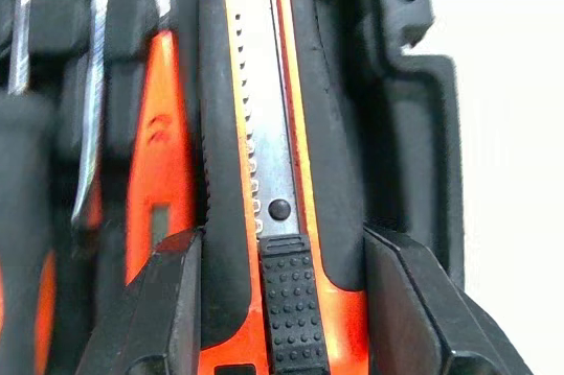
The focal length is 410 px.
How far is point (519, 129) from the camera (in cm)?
13.0
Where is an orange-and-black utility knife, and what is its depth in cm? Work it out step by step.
Pixel: (284, 302)
Edges: (209, 201), (360, 201)
Span in pixels = 360 - 209 = 151 px
True span ≈ 3.6 cm
Depth = focal length * true span / span in pixels = 410 * 3.6 / 151 = 9.8 cm
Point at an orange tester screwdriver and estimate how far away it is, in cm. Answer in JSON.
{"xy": [160, 192], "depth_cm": 10.5}
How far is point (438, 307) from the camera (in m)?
0.07
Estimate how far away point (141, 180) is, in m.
0.11
